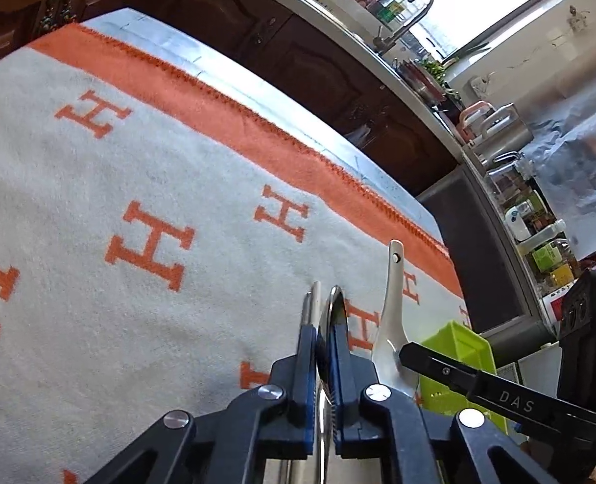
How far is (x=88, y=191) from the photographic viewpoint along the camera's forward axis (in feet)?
0.47

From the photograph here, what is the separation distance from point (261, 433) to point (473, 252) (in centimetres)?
87.4

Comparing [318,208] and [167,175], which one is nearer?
[167,175]

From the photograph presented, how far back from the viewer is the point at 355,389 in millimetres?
83

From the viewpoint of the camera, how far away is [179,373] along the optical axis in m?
0.13

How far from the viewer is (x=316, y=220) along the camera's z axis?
27.1 cm

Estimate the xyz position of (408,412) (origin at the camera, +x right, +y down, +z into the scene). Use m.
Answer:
(0.029, 0.045, 0.066)

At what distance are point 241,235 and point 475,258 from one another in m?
0.78

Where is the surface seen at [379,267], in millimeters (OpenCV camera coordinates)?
(84, 26, 304)

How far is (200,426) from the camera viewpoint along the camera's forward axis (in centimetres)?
6.7

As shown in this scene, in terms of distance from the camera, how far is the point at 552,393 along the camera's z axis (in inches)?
17.15

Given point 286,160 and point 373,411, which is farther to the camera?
point 286,160

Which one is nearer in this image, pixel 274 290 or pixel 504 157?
pixel 274 290

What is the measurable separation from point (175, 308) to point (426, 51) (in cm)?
154.6

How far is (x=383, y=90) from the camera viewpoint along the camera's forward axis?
0.77 m

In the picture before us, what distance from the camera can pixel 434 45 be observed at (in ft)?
3.69

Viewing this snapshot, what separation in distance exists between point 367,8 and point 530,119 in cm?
89.4
